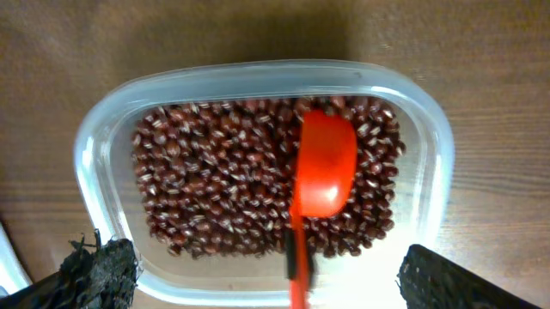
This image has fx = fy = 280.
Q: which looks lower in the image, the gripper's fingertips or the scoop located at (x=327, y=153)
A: The gripper's fingertips are lower in the image.
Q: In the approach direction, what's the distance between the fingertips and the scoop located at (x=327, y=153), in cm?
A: Around 4.6cm forward.
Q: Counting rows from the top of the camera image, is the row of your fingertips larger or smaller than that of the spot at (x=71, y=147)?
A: The row number is larger for the fingertips.
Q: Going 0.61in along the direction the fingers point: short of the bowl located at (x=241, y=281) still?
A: yes
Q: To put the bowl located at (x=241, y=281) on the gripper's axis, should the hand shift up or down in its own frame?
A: In the tool frame, the vertical direction toward the bowl located at (x=241, y=281) is down.
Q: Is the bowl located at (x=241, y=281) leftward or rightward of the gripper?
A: Left, as far as I can tell.
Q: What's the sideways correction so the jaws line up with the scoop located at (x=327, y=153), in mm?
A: For the scoop located at (x=327, y=153): 25mm to the right.
